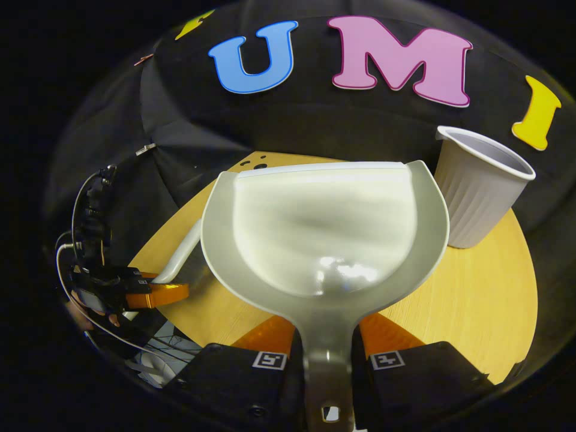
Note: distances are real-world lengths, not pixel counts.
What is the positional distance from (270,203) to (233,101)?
716 mm

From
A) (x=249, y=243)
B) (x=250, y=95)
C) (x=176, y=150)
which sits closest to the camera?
(x=249, y=243)

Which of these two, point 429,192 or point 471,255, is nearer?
point 429,192

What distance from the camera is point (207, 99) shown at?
649 millimetres

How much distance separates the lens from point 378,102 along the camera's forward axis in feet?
1.350

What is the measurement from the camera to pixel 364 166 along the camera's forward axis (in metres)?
0.156

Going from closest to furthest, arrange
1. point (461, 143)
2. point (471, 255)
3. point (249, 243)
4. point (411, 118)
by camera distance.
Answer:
point (249, 243) < point (461, 143) < point (471, 255) < point (411, 118)

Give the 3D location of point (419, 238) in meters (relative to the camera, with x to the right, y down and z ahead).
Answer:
(0.097, 0.019, 0.117)

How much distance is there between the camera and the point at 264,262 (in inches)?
5.83

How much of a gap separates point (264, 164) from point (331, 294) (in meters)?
0.696

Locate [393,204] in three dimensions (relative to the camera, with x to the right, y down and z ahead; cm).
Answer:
(8.5, -1.1, 13.8)

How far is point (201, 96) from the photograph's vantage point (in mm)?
639

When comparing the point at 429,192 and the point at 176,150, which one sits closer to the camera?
the point at 429,192

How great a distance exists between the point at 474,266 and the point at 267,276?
457 millimetres

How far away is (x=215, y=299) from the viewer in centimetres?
36.5

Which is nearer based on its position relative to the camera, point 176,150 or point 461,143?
point 461,143

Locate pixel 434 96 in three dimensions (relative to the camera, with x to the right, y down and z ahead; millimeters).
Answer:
(357, -374, 295)

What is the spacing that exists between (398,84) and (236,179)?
509mm

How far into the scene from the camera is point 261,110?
616 mm

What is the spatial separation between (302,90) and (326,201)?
1.794ft

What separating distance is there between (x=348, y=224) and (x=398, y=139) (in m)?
0.519

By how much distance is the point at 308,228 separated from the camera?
0.154 m

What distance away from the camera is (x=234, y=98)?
23.69 inches
